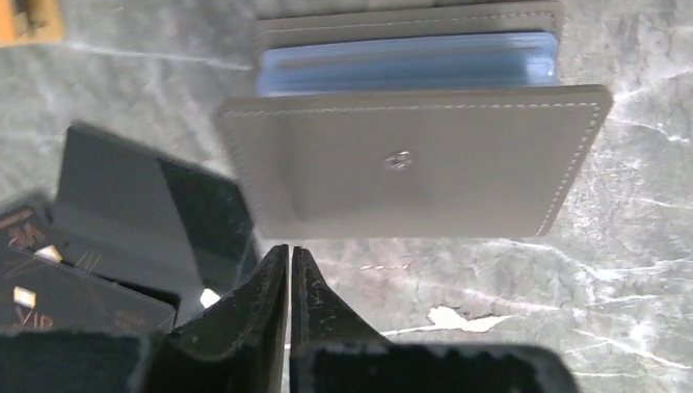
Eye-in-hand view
Tell me how far it is between the black cards at column 27, row 276 and the spot at column 69, row 30. Report lengths in centimeters.
Answer:
approx. 11.8 cm
Of the two, the black cards at column 27, row 276 and the spot at column 69, row 30, which one is farther back?
Answer:
the black cards at column 27, row 276
Determine the distance from the spot at column 80, row 245 to the spot at column 183, row 93. Report lengths in centimeters.
Answer:
approx. 8.8 cm
Is the spot at column 124, row 282 more remote from the camera than the spot at column 49, row 62? Reply YES or NO.
Answer:
YES
